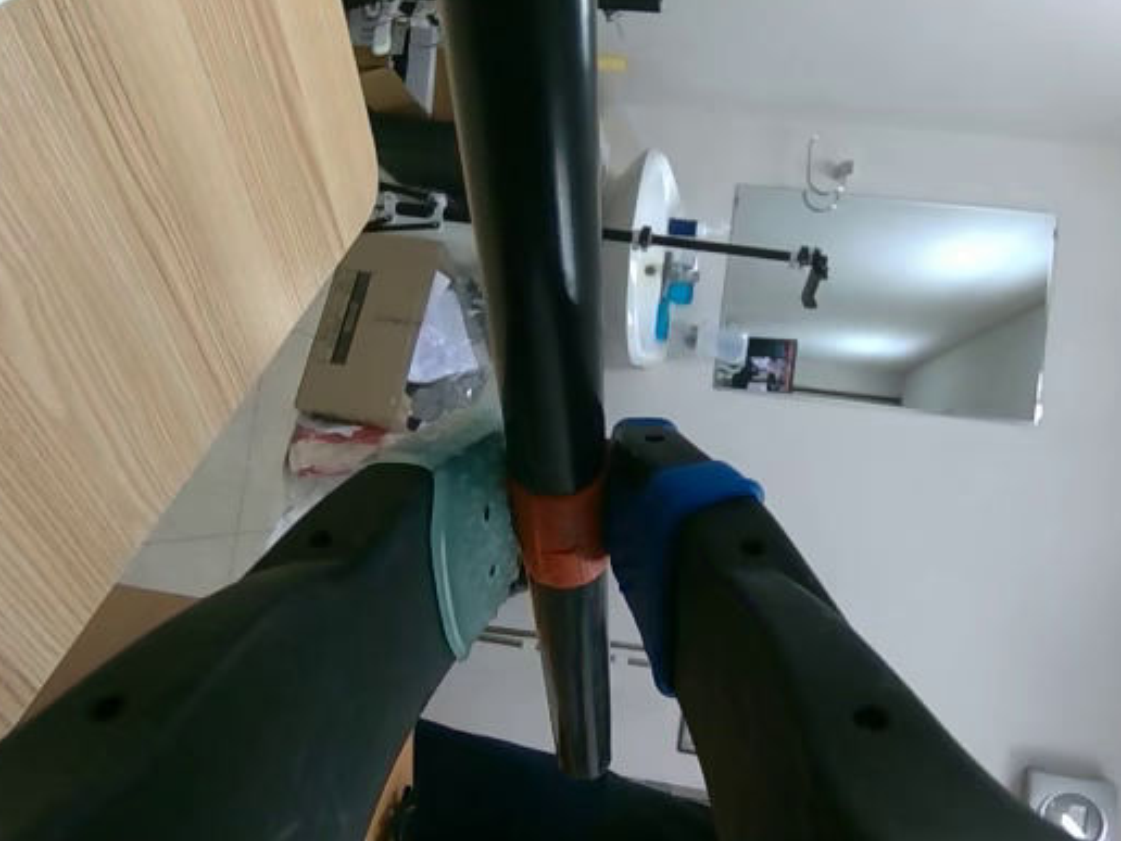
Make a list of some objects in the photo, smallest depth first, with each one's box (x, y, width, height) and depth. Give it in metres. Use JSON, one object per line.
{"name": "brown cardboard box", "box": [295, 233, 148, 197], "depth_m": 2.003}
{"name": "brown cardboard box", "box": [354, 46, 100, 76], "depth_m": 2.057}
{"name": "white sink", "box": [602, 150, 78, 217], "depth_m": 2.068}
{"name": "white paper sheet", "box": [406, 272, 72, 113], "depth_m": 2.072}
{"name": "clear plastic bag", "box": [406, 256, 85, 168], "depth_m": 2.095}
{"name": "rectangular wall mirror", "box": [715, 187, 341, 235], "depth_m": 2.347}

